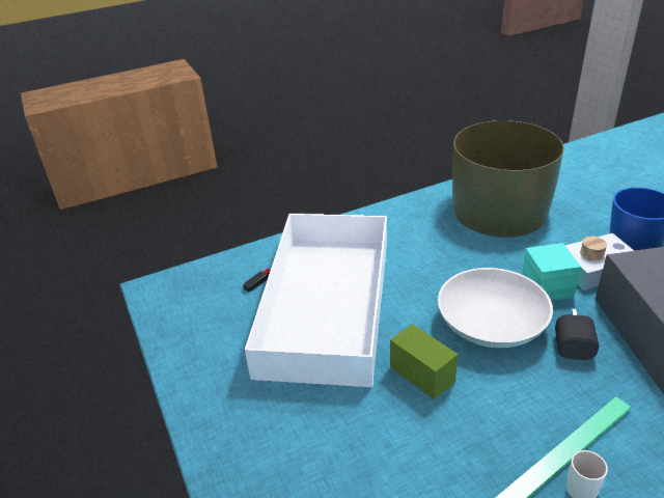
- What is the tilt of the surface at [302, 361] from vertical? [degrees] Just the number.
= 0
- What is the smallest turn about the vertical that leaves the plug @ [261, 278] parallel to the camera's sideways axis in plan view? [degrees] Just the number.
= 50
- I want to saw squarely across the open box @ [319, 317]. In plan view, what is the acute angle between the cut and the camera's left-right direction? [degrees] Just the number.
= 10
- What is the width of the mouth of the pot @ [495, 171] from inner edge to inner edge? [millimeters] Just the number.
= 158
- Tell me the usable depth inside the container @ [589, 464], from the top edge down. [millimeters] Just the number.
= 33
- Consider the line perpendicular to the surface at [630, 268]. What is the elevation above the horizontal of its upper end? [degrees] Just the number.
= 90
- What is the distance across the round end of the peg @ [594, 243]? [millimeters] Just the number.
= 31
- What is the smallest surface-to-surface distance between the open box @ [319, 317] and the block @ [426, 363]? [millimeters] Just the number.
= 19
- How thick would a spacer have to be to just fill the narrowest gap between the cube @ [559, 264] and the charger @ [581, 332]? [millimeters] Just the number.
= 46
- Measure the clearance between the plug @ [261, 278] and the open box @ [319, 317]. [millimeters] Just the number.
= 15
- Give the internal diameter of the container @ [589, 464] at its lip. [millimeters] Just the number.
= 30
